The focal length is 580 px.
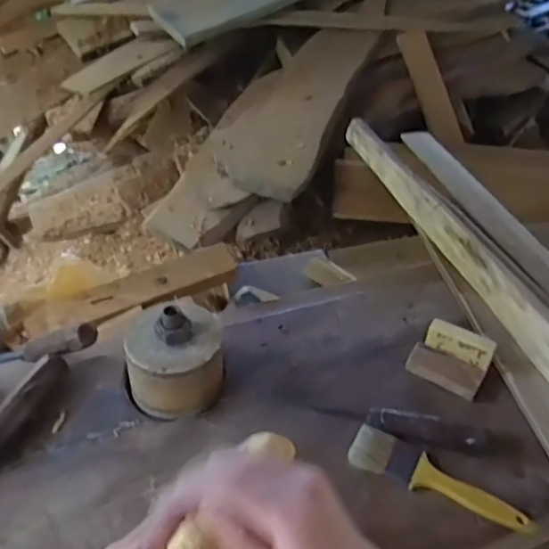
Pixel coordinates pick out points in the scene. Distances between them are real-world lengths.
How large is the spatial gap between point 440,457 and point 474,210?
437 mm

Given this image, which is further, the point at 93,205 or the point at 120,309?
the point at 93,205

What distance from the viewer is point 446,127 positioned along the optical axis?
2.36 m

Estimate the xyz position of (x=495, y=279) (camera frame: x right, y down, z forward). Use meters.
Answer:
(0.278, 0.006, 0.729)

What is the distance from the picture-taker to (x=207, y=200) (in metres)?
1.78

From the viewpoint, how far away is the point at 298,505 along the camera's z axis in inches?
14.32

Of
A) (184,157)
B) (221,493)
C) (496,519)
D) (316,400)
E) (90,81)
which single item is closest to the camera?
(221,493)

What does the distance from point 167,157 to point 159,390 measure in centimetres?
183.8

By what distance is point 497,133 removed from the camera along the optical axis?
8.855 ft

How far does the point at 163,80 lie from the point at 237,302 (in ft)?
5.53

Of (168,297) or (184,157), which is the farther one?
(184,157)

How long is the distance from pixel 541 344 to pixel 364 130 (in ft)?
1.64

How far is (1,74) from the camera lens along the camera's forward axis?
2.04 m

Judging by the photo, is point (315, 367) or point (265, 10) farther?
point (265, 10)

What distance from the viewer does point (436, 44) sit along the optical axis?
2.54 metres

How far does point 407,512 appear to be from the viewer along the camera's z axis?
21.37 inches

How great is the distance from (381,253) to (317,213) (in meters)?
0.33

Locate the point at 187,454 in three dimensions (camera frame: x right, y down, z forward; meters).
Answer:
(-0.087, 0.180, 0.581)

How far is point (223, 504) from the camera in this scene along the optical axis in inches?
14.24

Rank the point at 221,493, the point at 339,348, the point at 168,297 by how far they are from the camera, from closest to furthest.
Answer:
1. the point at 221,493
2. the point at 339,348
3. the point at 168,297

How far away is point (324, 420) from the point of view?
0.61 meters

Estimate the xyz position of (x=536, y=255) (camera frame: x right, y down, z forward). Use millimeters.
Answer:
(359, -26, 794)

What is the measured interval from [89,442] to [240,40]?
224.4 cm
